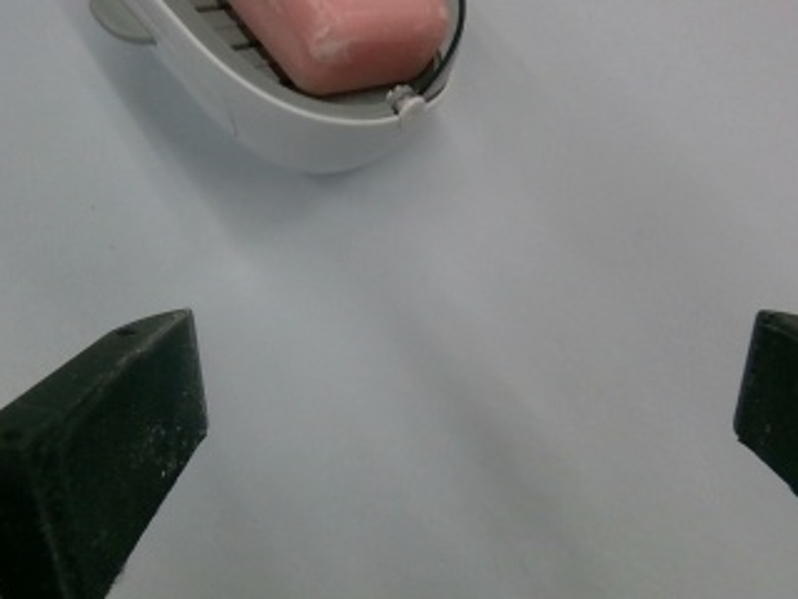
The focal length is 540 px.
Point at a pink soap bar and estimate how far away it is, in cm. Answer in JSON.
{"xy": [347, 43], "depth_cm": 14.1}
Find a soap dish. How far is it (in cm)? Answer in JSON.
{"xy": [315, 133], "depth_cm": 14.7}
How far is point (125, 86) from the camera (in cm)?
19.9
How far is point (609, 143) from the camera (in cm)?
21.0
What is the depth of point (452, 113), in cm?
20.7
